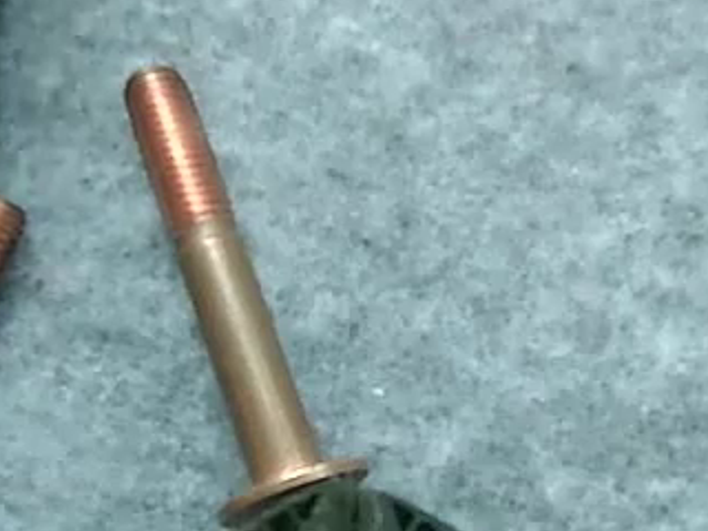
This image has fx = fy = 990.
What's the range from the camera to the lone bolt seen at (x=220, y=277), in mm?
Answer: about 142 mm
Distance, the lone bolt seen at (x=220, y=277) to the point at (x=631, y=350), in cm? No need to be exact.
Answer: about 6 cm
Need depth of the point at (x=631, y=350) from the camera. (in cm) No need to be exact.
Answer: about 14 cm
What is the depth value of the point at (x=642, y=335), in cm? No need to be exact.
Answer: about 14 cm
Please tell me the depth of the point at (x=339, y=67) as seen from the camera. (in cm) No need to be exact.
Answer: about 15 cm
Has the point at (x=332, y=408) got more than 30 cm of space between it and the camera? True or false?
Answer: false
